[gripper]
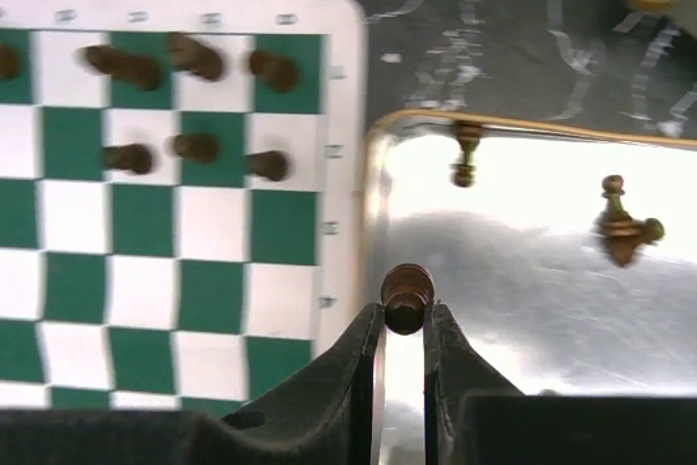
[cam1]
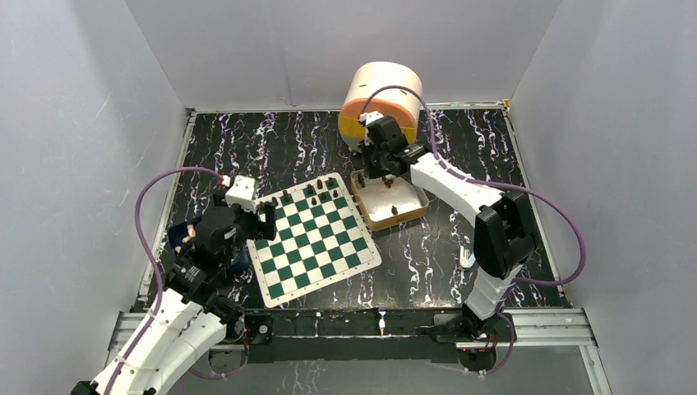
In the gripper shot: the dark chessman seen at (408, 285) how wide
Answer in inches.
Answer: Approx. 0.6 inches
